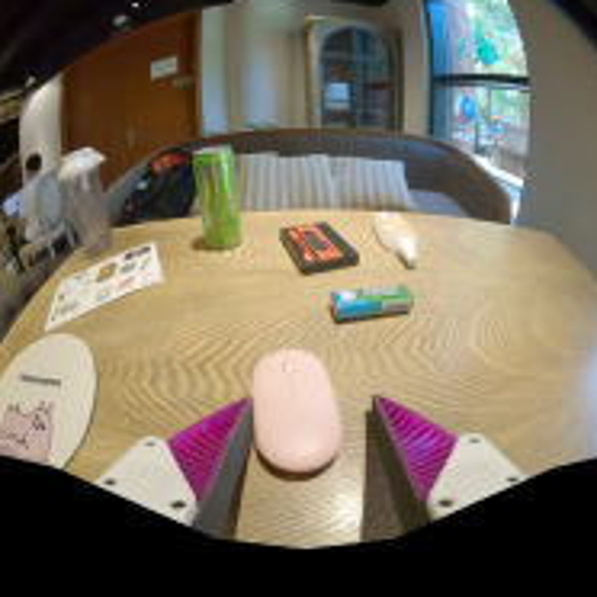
Please estimate how far the point at (537,332) lies from the point at (441,402).
Options: 0.77m | 0.37m | 1.58m | 0.18m
-> 0.18m
Determine whether the point at (216,139) is located at a distance greater than 0.58m from the camera.
Options: No | Yes
-> Yes
So how far away from us is the point at (441,97) in this picture?
Options: 1.51m | 0.79m
-> 1.51m
Which of these two is further from the camera: the point at (441,402), the point at (113,152)?
Options: the point at (113,152) | the point at (441,402)
-> the point at (113,152)
Depth to the point at (537,332), please.
Options: 0.50m | 0.05m | 0.11m | 0.24m
-> 0.24m
